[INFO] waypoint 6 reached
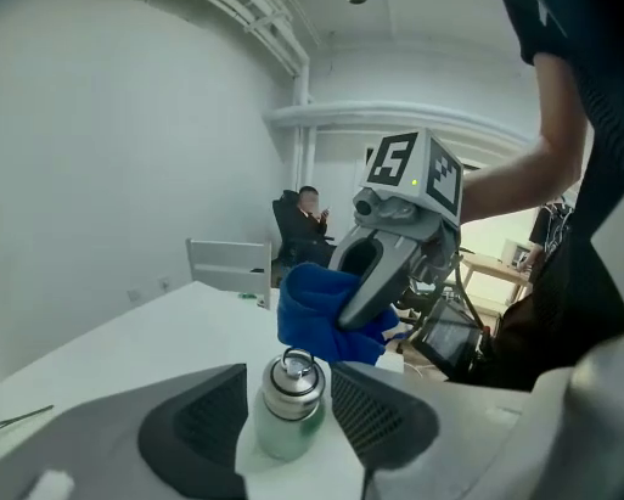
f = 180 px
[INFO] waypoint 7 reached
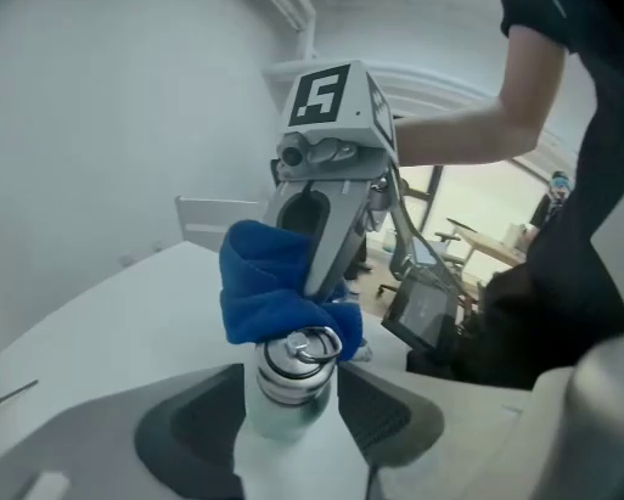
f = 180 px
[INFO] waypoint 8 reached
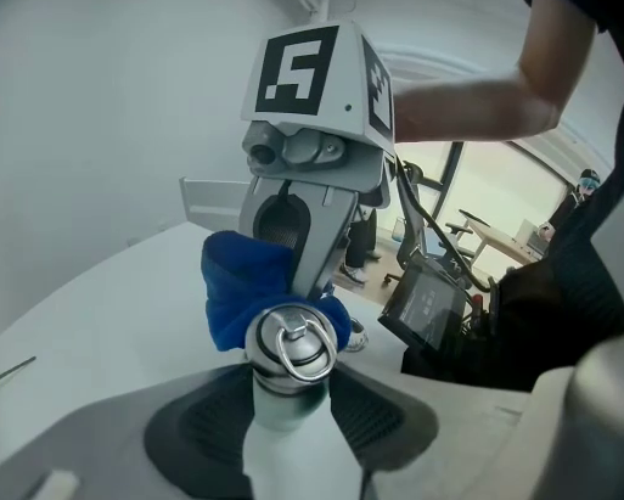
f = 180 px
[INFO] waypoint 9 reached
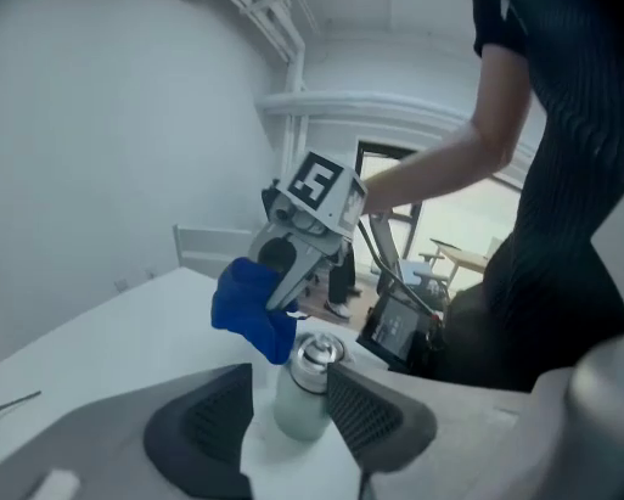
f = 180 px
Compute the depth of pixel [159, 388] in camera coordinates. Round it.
About 0.05 m

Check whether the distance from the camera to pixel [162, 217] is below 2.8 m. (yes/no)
Yes

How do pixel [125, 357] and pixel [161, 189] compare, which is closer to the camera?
Pixel [125, 357]

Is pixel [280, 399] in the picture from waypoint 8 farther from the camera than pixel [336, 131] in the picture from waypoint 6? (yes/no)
No

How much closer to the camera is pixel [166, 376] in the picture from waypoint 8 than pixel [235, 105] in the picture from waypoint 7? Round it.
1.31 m

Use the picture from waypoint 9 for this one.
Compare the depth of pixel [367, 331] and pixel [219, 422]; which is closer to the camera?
Pixel [219, 422]

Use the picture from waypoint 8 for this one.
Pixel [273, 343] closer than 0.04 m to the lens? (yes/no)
No

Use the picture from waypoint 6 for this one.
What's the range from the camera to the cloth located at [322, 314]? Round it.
About 0.16 m

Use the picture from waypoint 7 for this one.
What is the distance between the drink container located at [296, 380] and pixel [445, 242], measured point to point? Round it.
About 1.84 m

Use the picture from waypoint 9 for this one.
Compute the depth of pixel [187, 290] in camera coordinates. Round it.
About 0.39 m

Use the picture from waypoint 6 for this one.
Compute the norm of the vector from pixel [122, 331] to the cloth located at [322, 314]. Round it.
About 0.43 m

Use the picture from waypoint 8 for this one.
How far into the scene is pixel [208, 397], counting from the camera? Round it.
About 0.05 m

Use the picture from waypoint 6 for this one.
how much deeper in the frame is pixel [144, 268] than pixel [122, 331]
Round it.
About 0.73 m

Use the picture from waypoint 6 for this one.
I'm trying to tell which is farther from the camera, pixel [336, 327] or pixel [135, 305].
Pixel [135, 305]

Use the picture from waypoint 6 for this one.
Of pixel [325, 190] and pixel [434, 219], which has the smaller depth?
Pixel [434, 219]

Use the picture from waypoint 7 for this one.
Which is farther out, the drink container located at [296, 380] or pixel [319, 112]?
Pixel [319, 112]

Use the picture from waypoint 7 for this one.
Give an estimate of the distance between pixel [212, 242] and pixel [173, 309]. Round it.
About 0.48 m

